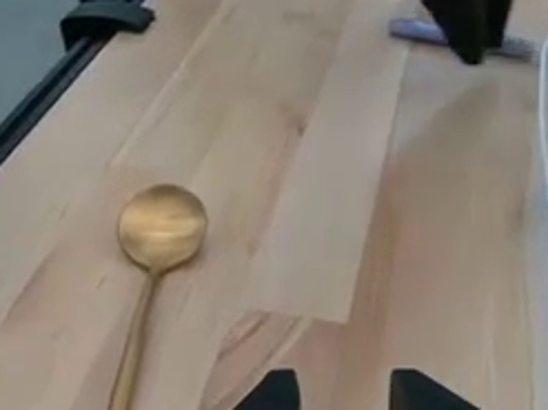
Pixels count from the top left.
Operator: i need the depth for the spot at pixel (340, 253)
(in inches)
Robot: 12.5 in
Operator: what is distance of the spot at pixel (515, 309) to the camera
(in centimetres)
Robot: 28.8 cm
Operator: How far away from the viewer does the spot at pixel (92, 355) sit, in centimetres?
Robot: 27.7 cm
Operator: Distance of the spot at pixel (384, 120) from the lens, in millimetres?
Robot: 401 mm
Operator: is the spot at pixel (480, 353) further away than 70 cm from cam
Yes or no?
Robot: no
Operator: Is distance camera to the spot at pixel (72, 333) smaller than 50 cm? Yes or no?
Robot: yes
